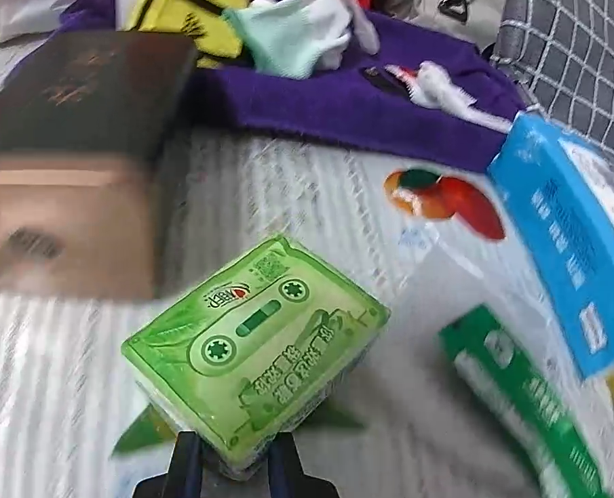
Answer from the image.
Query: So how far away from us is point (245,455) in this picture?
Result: It's 94 millimetres away.
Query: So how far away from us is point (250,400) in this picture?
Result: It's 103 millimetres away.
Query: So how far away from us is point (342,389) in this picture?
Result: It's 147 millimetres away.
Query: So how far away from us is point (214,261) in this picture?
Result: It's 171 millimetres away.
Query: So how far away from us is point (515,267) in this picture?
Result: It's 227 millimetres away.
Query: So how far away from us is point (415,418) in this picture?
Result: It's 146 millimetres away.
